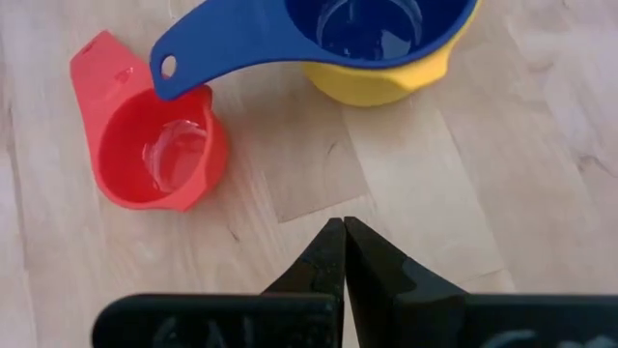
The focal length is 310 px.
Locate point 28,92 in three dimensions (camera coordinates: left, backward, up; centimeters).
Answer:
(16.7, -18.5, 5.0)

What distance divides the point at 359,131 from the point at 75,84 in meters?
0.143

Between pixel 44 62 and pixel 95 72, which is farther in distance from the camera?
pixel 44 62

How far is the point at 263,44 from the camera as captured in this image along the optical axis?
0.357 ft

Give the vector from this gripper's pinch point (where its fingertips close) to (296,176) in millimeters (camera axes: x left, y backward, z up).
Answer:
(17, -46, 19)

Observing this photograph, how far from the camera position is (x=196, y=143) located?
0.158 metres

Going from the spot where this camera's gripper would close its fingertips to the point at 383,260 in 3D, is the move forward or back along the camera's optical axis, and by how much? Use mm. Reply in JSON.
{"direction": "back", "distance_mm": 36}

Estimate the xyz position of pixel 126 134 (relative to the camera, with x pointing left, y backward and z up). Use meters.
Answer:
(0.089, -0.151, 0.020)

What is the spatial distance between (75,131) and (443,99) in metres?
0.199

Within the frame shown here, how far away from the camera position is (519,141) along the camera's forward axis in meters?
0.144

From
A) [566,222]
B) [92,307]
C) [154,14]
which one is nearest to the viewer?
[566,222]

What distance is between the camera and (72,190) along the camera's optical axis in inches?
6.69

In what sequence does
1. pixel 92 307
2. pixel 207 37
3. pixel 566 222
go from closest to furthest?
pixel 207 37 → pixel 566 222 → pixel 92 307

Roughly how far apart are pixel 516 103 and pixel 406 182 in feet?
0.210

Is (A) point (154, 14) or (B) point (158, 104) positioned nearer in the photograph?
(B) point (158, 104)

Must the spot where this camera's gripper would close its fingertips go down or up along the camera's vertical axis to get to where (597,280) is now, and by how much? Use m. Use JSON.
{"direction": "down", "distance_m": 0.025}

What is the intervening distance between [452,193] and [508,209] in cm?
2.5

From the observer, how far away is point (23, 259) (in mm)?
167

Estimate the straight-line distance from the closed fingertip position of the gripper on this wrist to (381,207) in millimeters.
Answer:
44

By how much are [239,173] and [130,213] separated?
0.203 ft

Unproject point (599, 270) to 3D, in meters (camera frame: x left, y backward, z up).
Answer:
(-0.121, -0.131, -0.039)

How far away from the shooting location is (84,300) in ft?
0.519

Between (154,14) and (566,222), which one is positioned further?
(154,14)

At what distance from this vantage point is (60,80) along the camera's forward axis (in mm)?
184

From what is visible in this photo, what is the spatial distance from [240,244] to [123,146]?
0.241 feet

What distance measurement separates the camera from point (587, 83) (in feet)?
0.474

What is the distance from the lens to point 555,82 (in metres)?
0.146
